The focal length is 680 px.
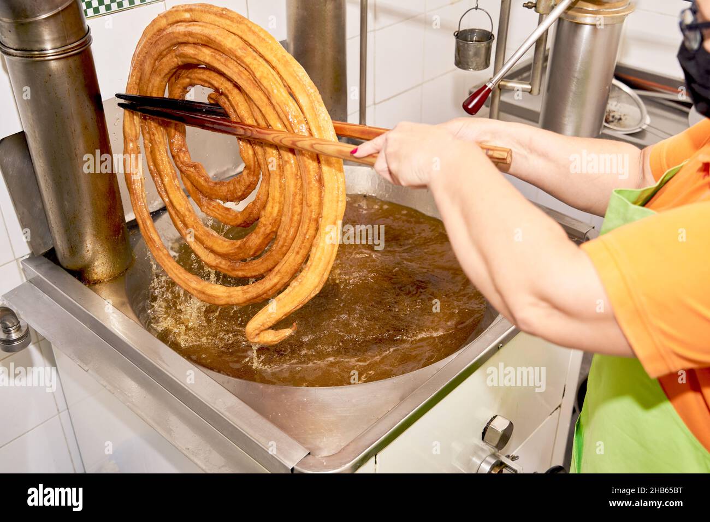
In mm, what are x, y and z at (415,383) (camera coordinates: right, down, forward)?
(113, 227, 1266)

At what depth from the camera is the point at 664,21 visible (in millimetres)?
2398

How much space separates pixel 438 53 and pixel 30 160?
1567 millimetres

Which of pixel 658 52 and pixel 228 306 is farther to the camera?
pixel 658 52

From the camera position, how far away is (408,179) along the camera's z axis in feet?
3.22

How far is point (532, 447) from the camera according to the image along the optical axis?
66.3 inches

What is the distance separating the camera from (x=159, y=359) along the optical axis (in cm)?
127

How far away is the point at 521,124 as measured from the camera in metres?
1.25

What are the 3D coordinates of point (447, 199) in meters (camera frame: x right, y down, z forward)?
(0.12, -0.08, 0.91)

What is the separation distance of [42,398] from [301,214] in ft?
3.18

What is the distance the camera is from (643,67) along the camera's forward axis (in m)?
2.54

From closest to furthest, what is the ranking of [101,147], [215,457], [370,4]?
[215,457] → [101,147] → [370,4]

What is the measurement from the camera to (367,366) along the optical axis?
135cm

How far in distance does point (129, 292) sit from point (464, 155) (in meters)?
0.90

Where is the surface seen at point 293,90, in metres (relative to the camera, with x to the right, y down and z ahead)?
(-0.10, -0.29, 1.16)

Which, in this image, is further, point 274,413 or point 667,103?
point 667,103

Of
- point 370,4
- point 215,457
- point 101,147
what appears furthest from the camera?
point 370,4

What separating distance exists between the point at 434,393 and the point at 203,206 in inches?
24.1

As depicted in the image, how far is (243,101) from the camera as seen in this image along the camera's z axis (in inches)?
48.8

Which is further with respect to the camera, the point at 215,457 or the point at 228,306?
the point at 228,306

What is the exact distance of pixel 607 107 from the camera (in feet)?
7.93

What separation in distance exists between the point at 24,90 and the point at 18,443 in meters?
0.94

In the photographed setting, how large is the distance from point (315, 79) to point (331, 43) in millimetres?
99
